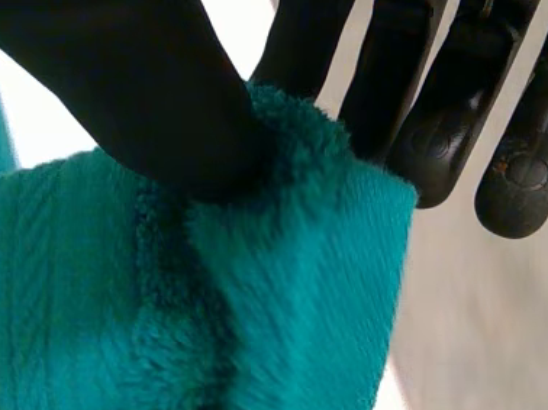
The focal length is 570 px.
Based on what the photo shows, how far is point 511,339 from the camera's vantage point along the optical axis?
0.554 meters

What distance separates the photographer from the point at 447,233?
0.592 m

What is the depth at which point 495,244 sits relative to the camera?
56.7cm

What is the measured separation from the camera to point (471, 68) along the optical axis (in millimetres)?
123

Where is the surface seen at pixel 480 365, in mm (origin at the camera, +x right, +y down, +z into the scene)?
(214, 167, 568)

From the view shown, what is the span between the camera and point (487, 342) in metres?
0.566

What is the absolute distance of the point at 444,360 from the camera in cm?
58.7

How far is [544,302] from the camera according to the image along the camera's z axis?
0.540 metres

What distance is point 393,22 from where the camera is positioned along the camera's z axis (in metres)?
0.132

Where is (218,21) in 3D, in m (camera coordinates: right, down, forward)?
(-0.051, -0.173, 0.551)

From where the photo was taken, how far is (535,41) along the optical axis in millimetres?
544
